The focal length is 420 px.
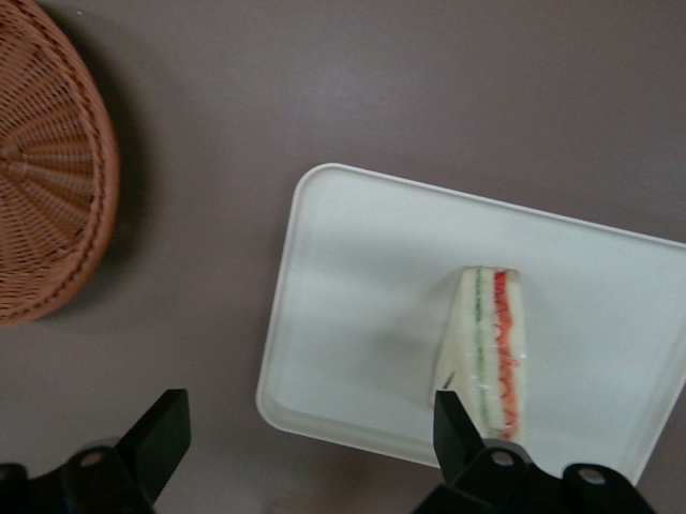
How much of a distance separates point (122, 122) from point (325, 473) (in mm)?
394

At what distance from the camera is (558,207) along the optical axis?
35.2 centimetres

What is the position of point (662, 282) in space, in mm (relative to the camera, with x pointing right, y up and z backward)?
(276, -17, -359)

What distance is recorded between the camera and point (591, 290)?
1.200 ft

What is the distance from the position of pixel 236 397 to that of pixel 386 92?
324 mm

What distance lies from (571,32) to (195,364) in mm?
442

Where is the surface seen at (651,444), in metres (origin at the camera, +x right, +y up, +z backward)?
(0.288, -0.172, -0.391)

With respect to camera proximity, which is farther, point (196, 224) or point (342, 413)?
point (342, 413)

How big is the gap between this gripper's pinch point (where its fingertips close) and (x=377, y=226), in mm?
225

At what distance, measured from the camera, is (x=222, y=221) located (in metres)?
0.379

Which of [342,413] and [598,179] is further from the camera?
[342,413]

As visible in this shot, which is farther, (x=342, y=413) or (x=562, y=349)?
(x=342, y=413)

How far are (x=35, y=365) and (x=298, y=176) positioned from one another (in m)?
0.344

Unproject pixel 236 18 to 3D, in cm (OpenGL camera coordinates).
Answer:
(-9.0, 20.0, -33.9)

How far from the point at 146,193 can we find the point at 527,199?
33.8cm

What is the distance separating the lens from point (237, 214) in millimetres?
377

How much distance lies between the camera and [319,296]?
15.28 inches

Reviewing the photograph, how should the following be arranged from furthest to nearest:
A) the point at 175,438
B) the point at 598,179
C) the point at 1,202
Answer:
the point at 1,202 > the point at 598,179 > the point at 175,438

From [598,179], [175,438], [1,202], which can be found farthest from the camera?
[1,202]

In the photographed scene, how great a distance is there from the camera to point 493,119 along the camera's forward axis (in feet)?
1.117

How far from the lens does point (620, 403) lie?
1.271 ft

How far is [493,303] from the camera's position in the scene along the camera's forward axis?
341 millimetres

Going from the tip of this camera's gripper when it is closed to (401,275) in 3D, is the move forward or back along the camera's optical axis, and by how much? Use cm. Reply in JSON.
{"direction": "forward", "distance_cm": 21.4}

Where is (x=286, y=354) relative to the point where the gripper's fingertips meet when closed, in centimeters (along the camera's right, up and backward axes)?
(-4.6, -3.8, -24.2)

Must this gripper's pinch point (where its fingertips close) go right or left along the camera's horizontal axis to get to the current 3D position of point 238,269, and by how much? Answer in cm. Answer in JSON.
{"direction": "left", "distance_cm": 8.8}

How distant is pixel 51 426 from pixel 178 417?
1.396 ft

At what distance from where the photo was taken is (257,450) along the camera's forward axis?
0.435 metres
